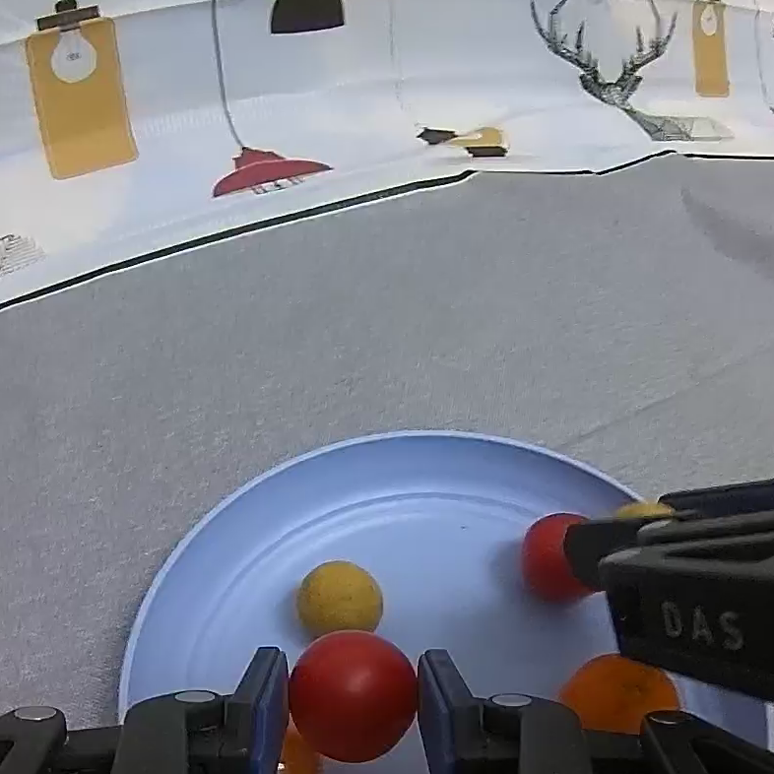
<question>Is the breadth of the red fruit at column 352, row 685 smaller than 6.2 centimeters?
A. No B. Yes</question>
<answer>B</answer>
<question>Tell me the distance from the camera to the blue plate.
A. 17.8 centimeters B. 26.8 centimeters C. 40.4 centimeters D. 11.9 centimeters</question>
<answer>B</answer>
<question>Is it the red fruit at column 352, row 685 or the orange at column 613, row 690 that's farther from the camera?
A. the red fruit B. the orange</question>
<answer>B</answer>
